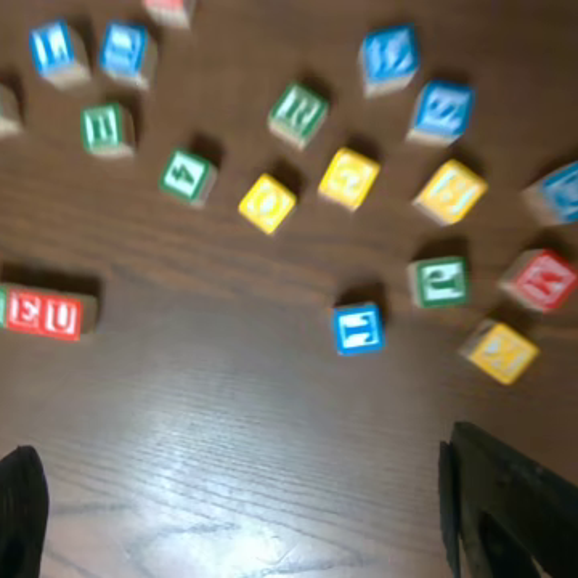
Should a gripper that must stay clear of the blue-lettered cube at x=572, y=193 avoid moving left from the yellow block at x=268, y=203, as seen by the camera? no
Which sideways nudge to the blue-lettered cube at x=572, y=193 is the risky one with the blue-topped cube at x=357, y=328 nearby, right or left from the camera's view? left
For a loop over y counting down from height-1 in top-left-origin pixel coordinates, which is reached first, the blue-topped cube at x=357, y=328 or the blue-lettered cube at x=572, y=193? the blue-topped cube
